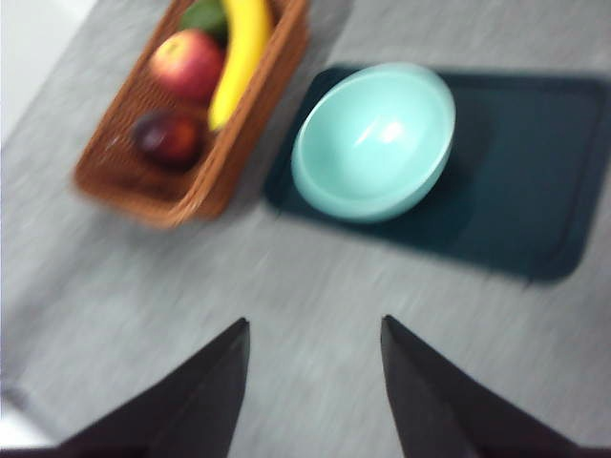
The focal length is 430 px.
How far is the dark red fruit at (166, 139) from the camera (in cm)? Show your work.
True size ~ 5.5 cm
Opposite edges: (163, 166), (170, 112)
Size in the image = sqrt((170 - 163)**2 + (166 - 112)**2) = 54 px
Distance = focal length * true size / size in the image = 430 * 5.5 / 54 = 43.8 cm
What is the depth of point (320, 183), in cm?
34.3
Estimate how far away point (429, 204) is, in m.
0.340
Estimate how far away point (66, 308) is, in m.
0.477
